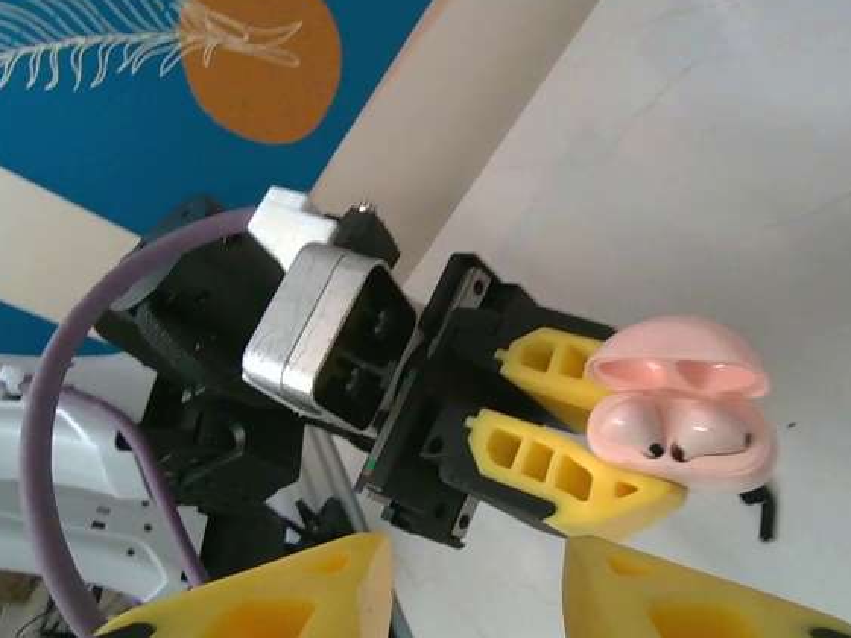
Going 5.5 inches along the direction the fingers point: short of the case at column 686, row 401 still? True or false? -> false
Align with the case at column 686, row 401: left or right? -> right
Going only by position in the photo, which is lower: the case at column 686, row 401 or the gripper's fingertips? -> the gripper's fingertips
